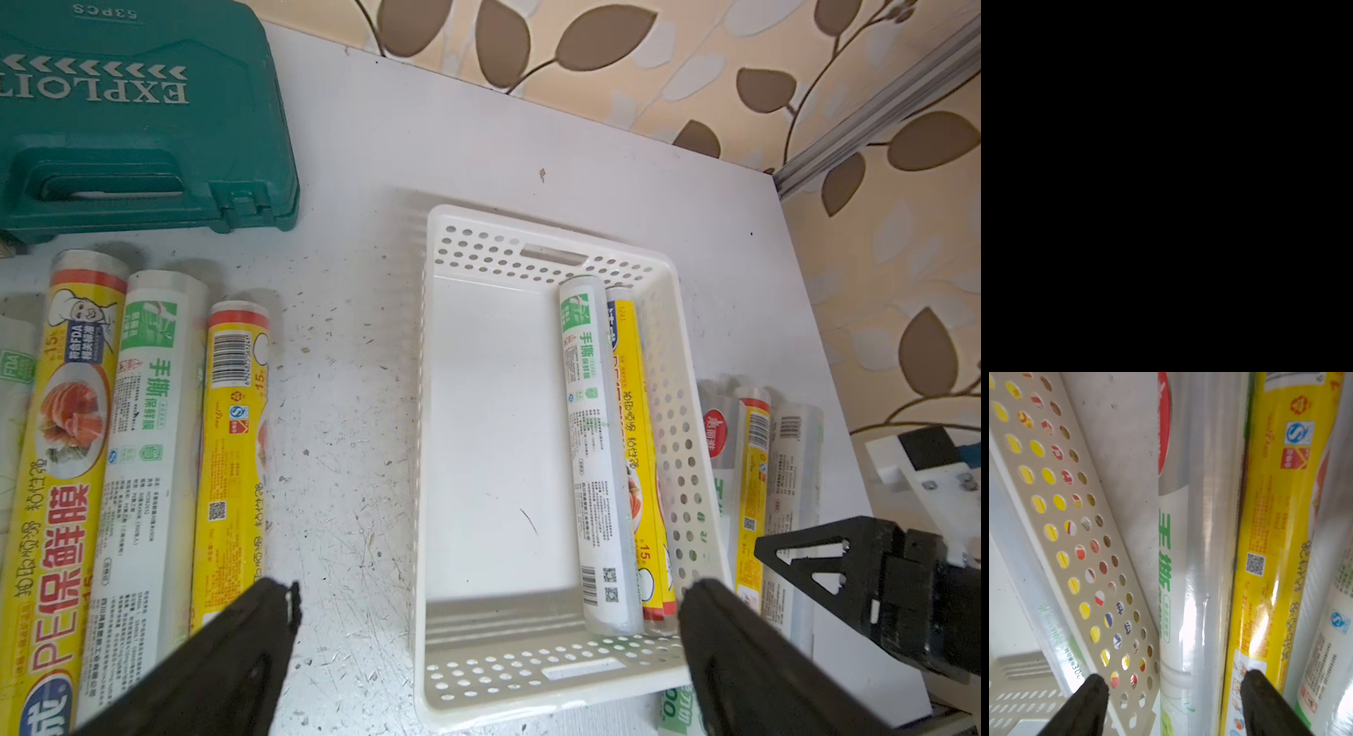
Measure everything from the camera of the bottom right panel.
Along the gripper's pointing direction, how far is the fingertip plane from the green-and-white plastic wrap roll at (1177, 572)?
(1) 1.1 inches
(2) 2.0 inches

(2) 2.0 inches

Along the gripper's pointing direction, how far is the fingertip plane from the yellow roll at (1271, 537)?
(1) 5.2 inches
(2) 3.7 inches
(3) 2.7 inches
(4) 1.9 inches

(4) 1.9 inches

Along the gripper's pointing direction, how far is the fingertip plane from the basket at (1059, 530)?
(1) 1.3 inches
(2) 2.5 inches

(2) 2.5 inches

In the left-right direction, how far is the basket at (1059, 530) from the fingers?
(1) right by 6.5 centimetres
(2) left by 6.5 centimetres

(2) left by 6.5 centimetres

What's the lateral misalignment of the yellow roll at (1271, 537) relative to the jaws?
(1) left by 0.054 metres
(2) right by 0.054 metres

(2) right by 0.054 metres

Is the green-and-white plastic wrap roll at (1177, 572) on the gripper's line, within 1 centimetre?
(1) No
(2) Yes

(1) No

